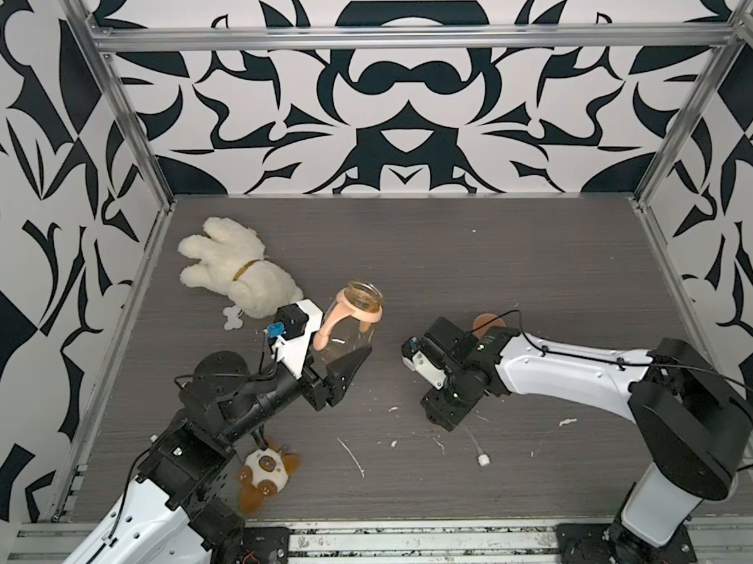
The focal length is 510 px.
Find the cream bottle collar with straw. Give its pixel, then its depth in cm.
(483, 459), 83.5 cm
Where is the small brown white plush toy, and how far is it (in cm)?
(266, 471), 80.5 cm
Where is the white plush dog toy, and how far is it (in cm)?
(232, 263), 98.0 cm
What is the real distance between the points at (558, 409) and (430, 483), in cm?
26.6
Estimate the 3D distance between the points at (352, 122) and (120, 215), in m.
0.54
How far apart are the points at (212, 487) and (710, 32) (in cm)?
110.9
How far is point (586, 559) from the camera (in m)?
0.75
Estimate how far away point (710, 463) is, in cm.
45.6
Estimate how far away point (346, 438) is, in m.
0.87
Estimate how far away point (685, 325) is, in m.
1.02
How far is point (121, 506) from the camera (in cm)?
50.4
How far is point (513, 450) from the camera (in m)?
0.86
